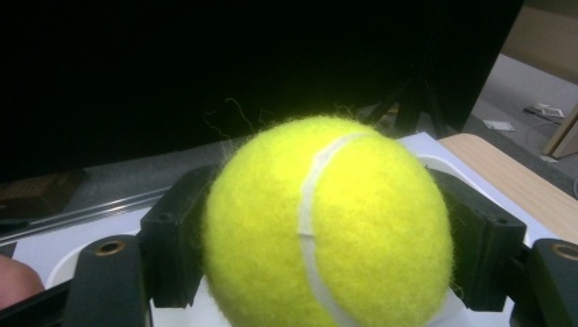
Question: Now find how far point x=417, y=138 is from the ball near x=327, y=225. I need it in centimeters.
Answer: 40.0 centimeters

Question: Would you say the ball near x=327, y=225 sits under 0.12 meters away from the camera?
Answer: Yes

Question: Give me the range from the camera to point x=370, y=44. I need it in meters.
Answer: 1.121 meters

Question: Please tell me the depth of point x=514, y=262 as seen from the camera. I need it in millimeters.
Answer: 66 millimeters

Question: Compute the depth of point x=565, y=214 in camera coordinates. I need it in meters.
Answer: 0.342 meters

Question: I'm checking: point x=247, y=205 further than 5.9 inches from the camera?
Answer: No

